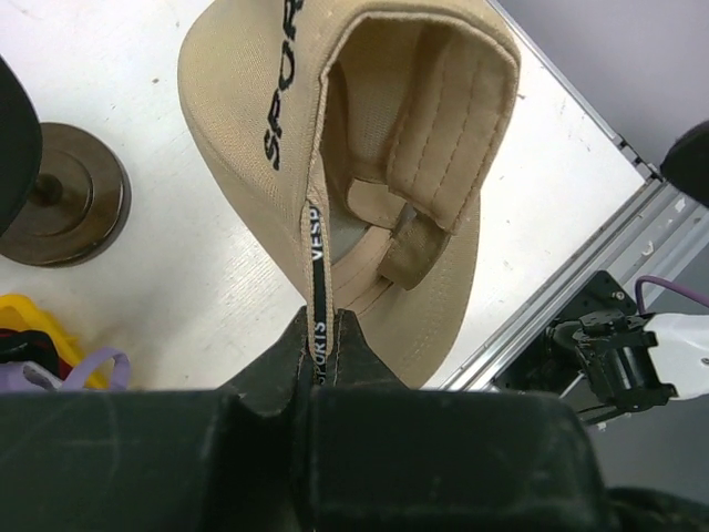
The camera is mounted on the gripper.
The spot at pixel <443, 161> sits one hundred sixteen millimetres from the camera.
Of the spot at pixel <695, 282> and the spot at pixel <263, 461>, the more distant from the viewpoint is the spot at pixel <695, 282>.
As far as I can tell, the spot at pixel <264, 212> is one hundred twelve millimetres from the camera.
Taking depth into account, the spot at pixel <19, 320> and the spot at pixel <263, 461> are four hundred sixty-four millimetres apart.
Taking the spot at pixel <207, 64> as the reference, the spot at pixel <345, 288> is farther away by seventy-five millimetres.
